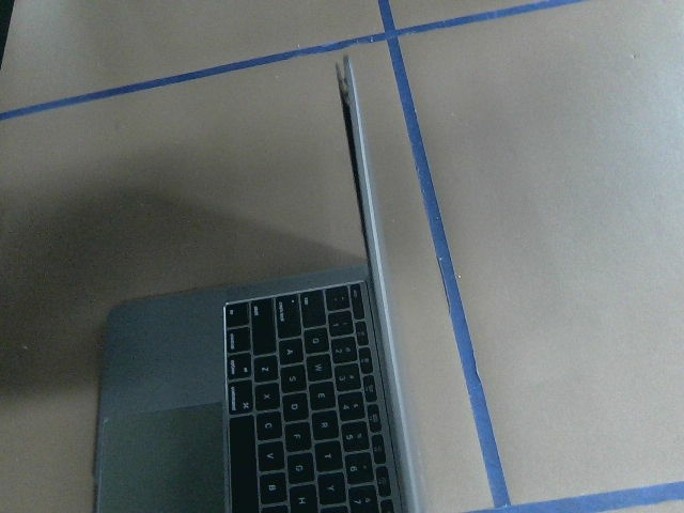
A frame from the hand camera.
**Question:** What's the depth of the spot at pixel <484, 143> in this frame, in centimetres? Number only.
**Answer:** 41.1

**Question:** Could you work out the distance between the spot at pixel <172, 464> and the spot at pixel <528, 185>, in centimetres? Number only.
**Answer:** 32.9

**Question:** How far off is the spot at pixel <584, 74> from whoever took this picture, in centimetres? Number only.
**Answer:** 43.3

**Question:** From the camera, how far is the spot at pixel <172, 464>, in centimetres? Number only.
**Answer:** 32.8

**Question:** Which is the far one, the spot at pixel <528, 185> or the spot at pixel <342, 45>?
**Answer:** spot at pixel <342, 45>

